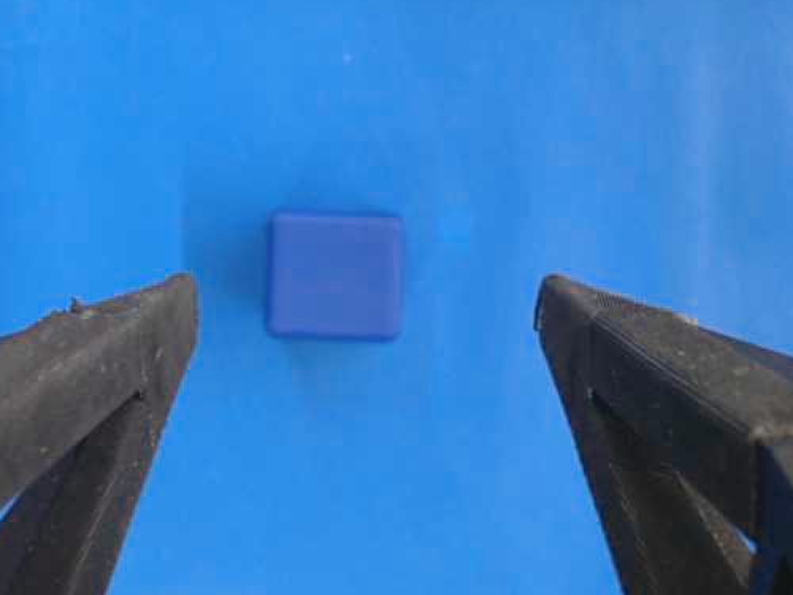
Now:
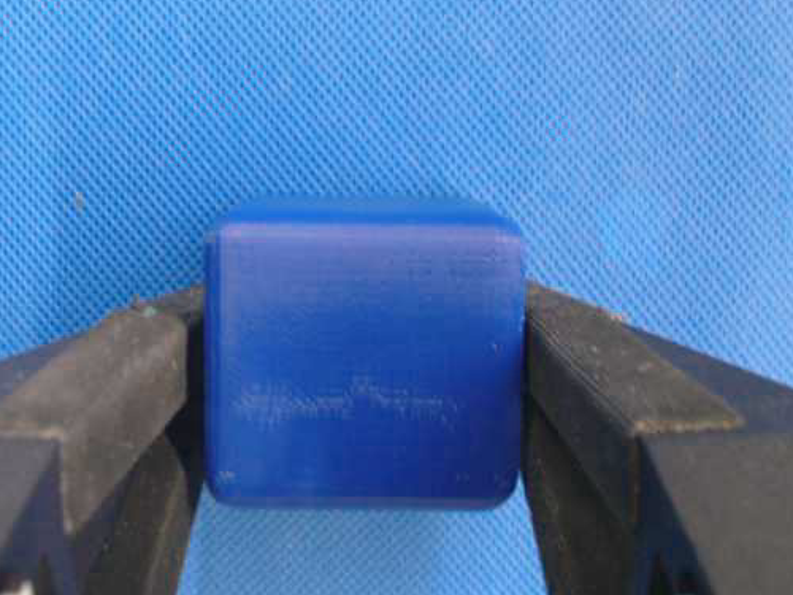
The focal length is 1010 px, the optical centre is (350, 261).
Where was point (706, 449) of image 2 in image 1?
on the gripper
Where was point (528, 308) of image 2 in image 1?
on the gripper
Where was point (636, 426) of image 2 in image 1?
on the gripper
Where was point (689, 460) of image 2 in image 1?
on the gripper
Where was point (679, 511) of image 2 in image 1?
on the gripper
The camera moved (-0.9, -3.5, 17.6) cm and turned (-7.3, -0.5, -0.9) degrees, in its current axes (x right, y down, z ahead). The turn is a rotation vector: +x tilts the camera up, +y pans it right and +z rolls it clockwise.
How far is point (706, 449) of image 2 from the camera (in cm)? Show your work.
In image 1: it moves with the camera, so can't triangulate
Depth ~ 9.1 cm
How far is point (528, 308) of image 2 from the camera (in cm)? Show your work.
In image 1: it moves with the camera, so can't triangulate
Depth ~ 14.0 cm
